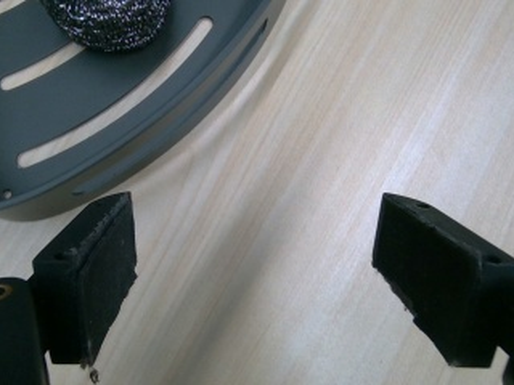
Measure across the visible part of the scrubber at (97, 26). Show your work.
True size ≈ 4.5 cm
Opposite edges: (58, 26), (161, 26)
Size in the image = 161 - 58 = 103 px
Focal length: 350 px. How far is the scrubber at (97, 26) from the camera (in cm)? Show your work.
Distance from the camera = focal length · true size / size in the image = 350 · 4.5 / 103 = 15.3 cm
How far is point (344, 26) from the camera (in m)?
0.180
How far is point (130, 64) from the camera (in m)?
0.173
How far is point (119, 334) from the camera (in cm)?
15.6
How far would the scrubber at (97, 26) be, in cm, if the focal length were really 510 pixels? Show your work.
Distance from the camera = focal length · true size / size in the image = 510 · 4.5 / 103 = 22.3 cm
